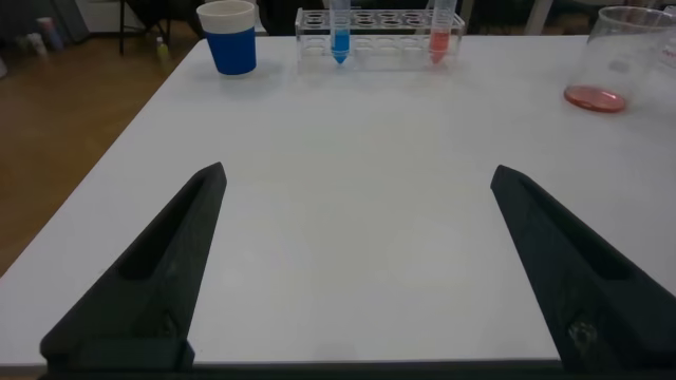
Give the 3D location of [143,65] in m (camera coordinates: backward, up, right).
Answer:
(-2.321, 0.845, -1.297)

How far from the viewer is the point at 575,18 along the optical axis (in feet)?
9.888

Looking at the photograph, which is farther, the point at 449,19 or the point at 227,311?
the point at 449,19

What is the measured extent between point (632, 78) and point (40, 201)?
1.799 metres

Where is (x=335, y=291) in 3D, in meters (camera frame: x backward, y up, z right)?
(-0.246, -0.074, 0.002)

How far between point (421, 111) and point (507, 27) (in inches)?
124.74

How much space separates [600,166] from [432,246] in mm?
224

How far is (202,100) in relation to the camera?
0.453 metres

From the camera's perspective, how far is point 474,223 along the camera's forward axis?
0.294m

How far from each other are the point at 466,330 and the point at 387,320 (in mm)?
52

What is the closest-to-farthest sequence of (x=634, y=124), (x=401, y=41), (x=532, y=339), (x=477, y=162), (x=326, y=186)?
1. (x=532, y=339)
2. (x=326, y=186)
3. (x=477, y=162)
4. (x=634, y=124)
5. (x=401, y=41)

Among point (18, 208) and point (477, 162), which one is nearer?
point (477, 162)

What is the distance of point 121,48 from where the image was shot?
2473mm

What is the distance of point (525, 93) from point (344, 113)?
0.257 m

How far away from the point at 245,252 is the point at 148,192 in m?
0.128

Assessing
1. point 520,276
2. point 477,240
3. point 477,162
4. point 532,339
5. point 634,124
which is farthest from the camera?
point 634,124

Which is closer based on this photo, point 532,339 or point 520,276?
point 532,339

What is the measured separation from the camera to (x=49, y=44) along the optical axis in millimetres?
2558

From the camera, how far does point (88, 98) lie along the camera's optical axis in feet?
6.479

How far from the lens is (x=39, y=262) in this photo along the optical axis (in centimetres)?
26.5

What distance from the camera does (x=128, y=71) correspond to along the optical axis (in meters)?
2.262

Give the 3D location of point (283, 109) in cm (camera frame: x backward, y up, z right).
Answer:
(-43.6, 10.2, -6.2)

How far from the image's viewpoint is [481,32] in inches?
111.17
